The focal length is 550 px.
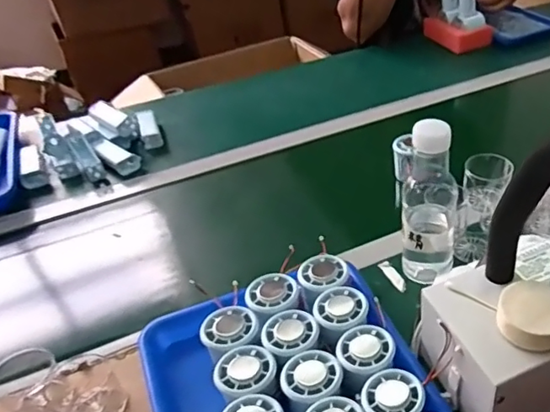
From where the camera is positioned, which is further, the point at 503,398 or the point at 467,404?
the point at 467,404

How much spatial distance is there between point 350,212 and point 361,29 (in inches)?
18.40

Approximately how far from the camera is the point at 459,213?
696mm

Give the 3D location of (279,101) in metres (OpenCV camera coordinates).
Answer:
(0.021, -0.214, 1.175)

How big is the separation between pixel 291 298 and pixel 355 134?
473 millimetres

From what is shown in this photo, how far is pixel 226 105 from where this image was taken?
1188 millimetres

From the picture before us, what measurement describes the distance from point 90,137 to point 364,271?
559 millimetres

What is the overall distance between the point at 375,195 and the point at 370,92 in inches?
11.20

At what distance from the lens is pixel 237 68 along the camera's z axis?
143.1cm

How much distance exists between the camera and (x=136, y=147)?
1.04 metres

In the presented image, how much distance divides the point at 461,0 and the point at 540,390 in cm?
97.8

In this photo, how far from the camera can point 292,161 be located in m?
0.97

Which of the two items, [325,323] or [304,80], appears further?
[304,80]

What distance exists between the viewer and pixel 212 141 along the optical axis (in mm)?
1129

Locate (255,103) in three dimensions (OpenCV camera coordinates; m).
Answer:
(-0.026, -0.208, 1.178)

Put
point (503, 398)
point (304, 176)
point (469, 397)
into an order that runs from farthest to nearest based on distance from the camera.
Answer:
point (304, 176) → point (469, 397) → point (503, 398)

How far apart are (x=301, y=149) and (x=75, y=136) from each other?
1.200 ft

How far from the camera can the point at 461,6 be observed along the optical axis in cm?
117.4

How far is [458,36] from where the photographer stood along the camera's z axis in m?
1.17

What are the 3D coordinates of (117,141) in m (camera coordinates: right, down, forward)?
(-0.251, -0.105, 1.026)

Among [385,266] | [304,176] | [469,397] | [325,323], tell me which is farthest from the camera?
[304,176]

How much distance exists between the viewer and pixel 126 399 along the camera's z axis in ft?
1.93

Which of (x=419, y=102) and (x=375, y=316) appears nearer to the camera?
(x=375, y=316)
